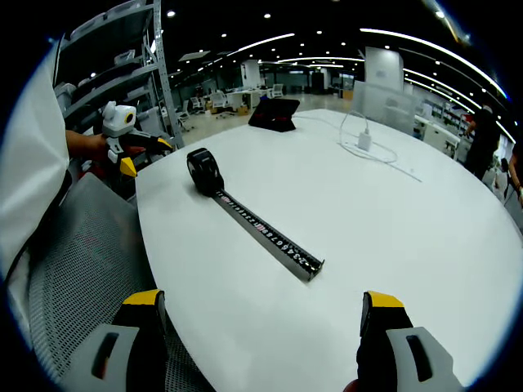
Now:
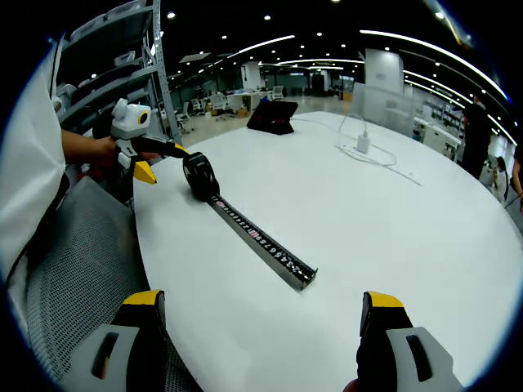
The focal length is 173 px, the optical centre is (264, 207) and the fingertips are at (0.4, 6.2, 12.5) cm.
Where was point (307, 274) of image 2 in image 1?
[313, 265]
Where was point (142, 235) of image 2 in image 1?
[146, 231]
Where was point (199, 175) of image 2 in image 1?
[204, 170]
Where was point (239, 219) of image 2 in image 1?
[245, 213]
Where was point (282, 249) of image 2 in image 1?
[288, 242]
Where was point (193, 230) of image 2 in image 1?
[198, 225]
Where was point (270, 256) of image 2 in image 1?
[277, 248]
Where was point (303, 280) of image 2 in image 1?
[310, 271]
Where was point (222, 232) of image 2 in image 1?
[227, 226]
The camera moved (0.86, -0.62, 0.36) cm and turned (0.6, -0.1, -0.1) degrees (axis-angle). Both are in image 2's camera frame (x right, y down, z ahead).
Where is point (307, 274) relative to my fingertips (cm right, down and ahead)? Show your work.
In image 1: (313, 265)
Lens distortion: small
With the camera's turn undone = (313, 265) rotated by (-0.6, 0.1, 0.1) degrees = (313, 267)
Disparity in y = 267 − 274 = -7 px, too small to triangulate
Estimated depth ≈ 18.1 cm
Right of the camera ≈ 4.8 cm
Down from the camera ≈ 7.5 cm
Offset = (right, down, depth) − fingertips = (4.8, 7.5, 18.1) − (0.4, 6.2, 12.5) = (4.4, 1.3, 5.6) cm
Would closing now pinch that exact spot? no
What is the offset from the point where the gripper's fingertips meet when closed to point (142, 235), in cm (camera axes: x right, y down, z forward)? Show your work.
In image 1: (146, 231)
Lens distortion: too large to triangulate
Estimated depth ≈ 26.2 cm
Right of the camera ≈ -22.7 cm
Down from the camera ≈ 5.3 cm
Offset = (right, down, depth) − fingertips = (-22.7, 5.3, 26.2) − (0.4, 6.2, 12.5) = (-23.1, -0.9, 13.7) cm
Would closing now pinch that exact spot? no
